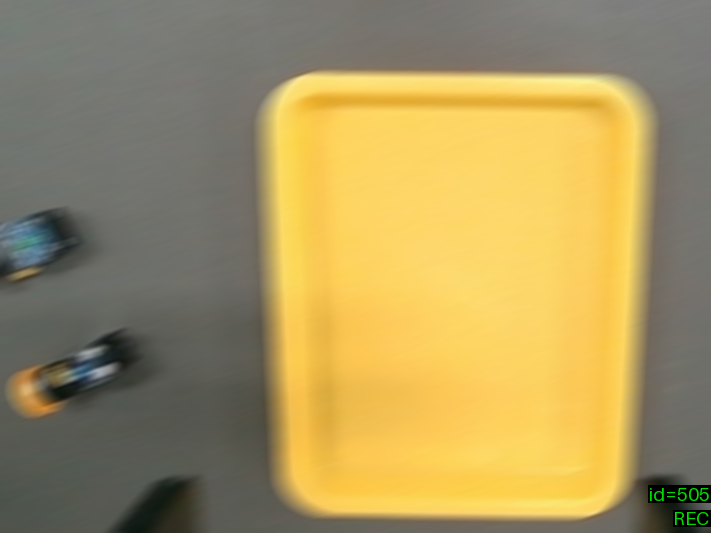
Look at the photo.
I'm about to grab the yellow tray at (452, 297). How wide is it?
About 10.4 inches.
